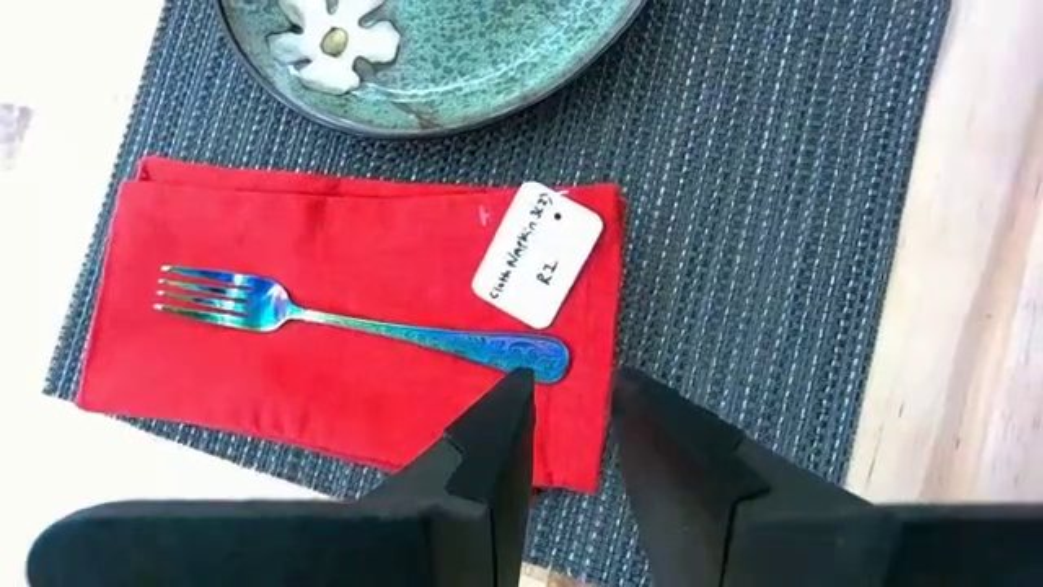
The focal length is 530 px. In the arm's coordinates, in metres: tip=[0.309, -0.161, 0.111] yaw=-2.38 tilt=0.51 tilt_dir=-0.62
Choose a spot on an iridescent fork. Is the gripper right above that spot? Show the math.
Iridescent fork: pixel (351, 318)
Going straight down, the gripper lands at: (579, 387)
Offset right in the image ≈ -0.095 m
Offset up in the image ≈ 0.028 m
Image right, in the arm's axes = (cos(yaw), sin(yaw)) = (cos(-2.38), sin(-2.38)) = (-0.724, -0.690)
Image up, in the arm's axes = (-sin(yaw), cos(yaw)) = (0.690, -0.724)
Move = offset right * image right + offset up * image up = -0.095 * (-0.724, -0.690) + 0.028 * (0.690, -0.724) = (0.088, 0.045) m
Goal = tip + move = (0.309, -0.161) + (0.088, 0.045) = (0.397, -0.116) m
Distance to move = sqrt(0.088^2 + 0.045^2) = 0.099 m
Lined up (within 0.02 m)? 0.099 >= 0.02, so no
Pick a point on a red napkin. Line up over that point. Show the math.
Red napkin: pixel (326, 343)
Going straight down, the gripper lands at: (579, 387)
Offset right in the image ≈ -0.106 m
Offset up in the image ≈ 0.018 m
Image right, in the arm's axes = (cos(yaw), sin(yaw)) = (cos(-2.38), sin(-2.38)) = (-0.724, -0.690)
Image up, in the arm's axes = (-sin(yaw), cos(yaw)) = (0.690, -0.724)
Move = offset right * image right + offset up * image up = -0.106 * (-0.724, -0.690) + 0.018 * (0.690, -0.724) = (0.089, 0.060) m
Goal = tip + move = (0.309, -0.161) + (0.089, 0.060) = (0.398, -0.101) m
Distance to move = sqrt(0.089^2 + 0.060^2) = 0.107 m
Already lined up (within 0.02 m)? 0.107 >= 0.02, so no
